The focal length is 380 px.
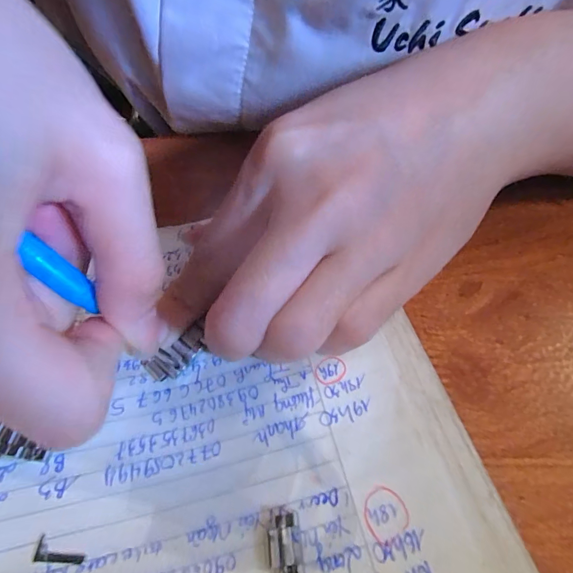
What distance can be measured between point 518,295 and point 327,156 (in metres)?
0.09

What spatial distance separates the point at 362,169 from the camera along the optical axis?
0.10 m

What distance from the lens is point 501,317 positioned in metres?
0.13

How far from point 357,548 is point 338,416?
33mm

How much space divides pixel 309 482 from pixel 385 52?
14.5 centimetres

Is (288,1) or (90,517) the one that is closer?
(90,517)

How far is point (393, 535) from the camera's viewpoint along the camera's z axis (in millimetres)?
94

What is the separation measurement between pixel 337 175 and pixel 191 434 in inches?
3.39

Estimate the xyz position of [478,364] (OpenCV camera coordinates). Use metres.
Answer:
(0.063, 0.025, 0.122)

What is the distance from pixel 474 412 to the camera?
0.11 metres

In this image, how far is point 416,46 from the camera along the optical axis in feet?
0.44

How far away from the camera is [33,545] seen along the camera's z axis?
93mm

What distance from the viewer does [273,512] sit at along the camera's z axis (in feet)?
0.33

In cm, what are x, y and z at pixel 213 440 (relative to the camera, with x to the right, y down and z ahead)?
(-2.2, 4.6, 11.2)

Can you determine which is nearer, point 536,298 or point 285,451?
point 285,451

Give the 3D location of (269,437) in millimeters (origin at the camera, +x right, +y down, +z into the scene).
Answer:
(-5, 45, 111)

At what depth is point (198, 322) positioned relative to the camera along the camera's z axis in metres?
0.13

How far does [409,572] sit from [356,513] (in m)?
0.02

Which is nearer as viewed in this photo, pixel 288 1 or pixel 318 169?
pixel 318 169

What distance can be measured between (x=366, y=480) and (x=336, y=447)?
0.44 inches

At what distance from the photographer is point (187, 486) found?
0.10 metres
